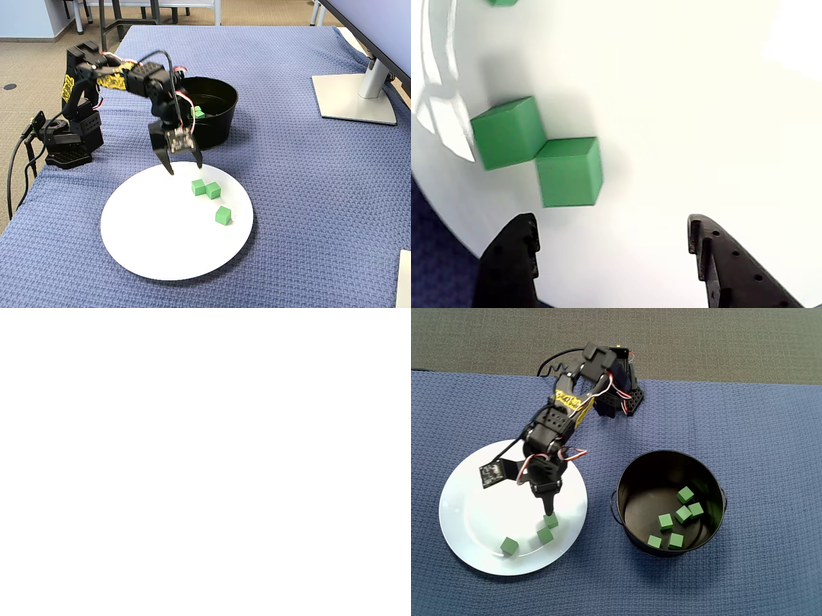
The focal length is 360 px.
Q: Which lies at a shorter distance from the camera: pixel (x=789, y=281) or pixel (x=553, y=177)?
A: pixel (x=553, y=177)
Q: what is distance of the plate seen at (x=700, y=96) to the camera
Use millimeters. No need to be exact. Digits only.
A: 137
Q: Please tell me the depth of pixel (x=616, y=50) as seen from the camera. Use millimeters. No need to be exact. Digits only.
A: 133
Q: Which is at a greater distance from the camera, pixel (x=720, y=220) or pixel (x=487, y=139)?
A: pixel (x=720, y=220)
